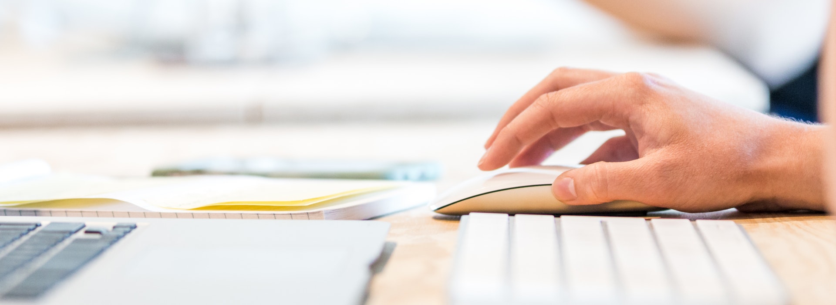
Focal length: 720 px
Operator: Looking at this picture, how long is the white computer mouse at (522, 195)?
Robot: 10.8 centimeters
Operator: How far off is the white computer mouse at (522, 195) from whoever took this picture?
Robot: 33.8 centimeters
